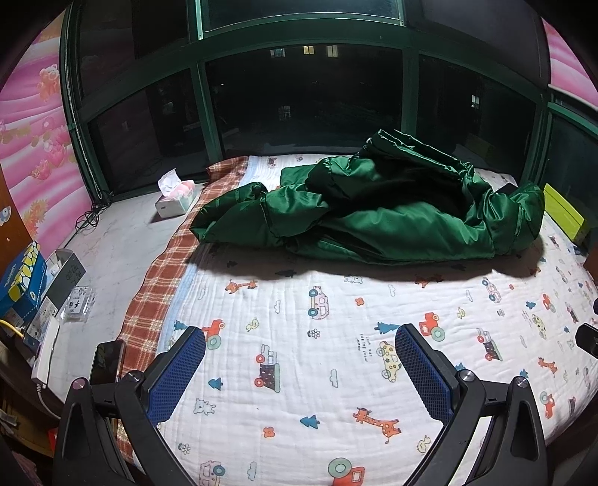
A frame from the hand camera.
point [167, 388] z-depth: 6.5 cm
point [449, 219] z-depth: 28.9 cm
point [310, 150] z-depth: 65.5 cm
point [230, 236] z-depth: 33.4 cm
